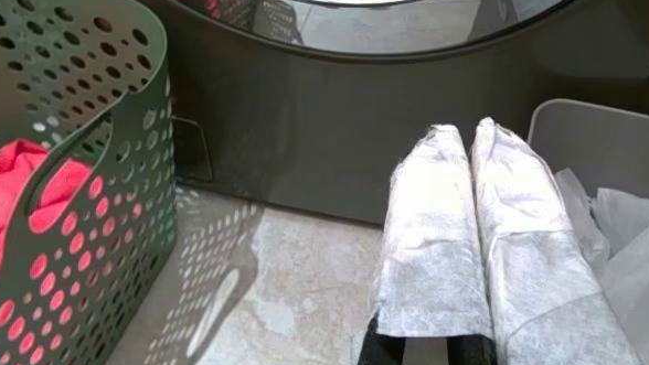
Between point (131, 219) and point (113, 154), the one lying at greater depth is point (131, 219).
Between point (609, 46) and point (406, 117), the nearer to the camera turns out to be point (609, 46).
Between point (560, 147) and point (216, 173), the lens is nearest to point (560, 147).
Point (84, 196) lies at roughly 0.577 m from the camera.
